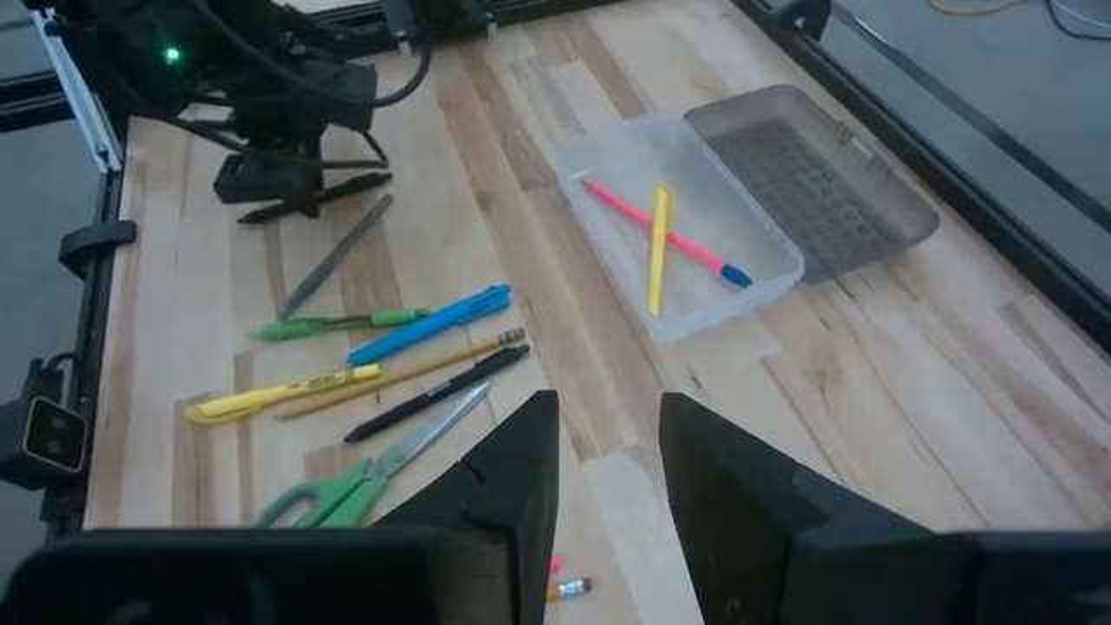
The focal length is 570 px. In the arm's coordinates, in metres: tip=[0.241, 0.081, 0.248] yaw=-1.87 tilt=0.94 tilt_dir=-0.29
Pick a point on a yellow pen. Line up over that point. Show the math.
Yellow pen: at (230, 408)
Where the gripper would land: (578, 595)
Offset right in the picture ≈ -0.248 m
Offset up in the picture ≈ 0.119 m
Picture right, in the arm's axes = (cos(yaw), sin(yaw)) = (cos(-1.87), sin(-1.87)) = (-0.295, -0.956)
Picture up, in the arm's axes = (-sin(yaw), cos(yaw)) = (0.956, -0.295)
Move = offset right * picture right + offset up * picture up = -0.248 * (-0.295, -0.956) + 0.119 * (0.956, -0.295) = (0.187, 0.202) m
New position = tip + move = (0.241, 0.081) + (0.187, 0.202) = (0.428, 0.283) m
Length of the move = sqrt(0.187^2 + 0.202^2) = 0.275 m
Lined up before moving (within 0.02 m)? 0.275 >= 0.02, so no
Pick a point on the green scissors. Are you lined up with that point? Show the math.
Green scissors: at (344, 497)
Where the gripper would land: (578, 595)
Offset right in the picture ≈ -0.151 m
Offset up in the picture ≈ 0.057 m
Picture right, in the arm's axes = (cos(yaw), sin(yaw)) = (cos(-1.87), sin(-1.87)) = (-0.295, -0.956)
Picture up, in the arm's axes = (-sin(yaw), cos(yaw)) = (0.956, -0.295)
Move = offset right * picture right + offset up * picture up = -0.151 * (-0.295, -0.956) + 0.057 * (0.956, -0.295) = (0.099, 0.128) m
New position = tip + move = (0.241, 0.081) + (0.099, 0.128) = (0.340, 0.209) m
Length of the move = sqrt(0.099^2 + 0.128^2) = 0.162 m
Lined up (within 0.02 m)? 0.162 >= 0.02, so no
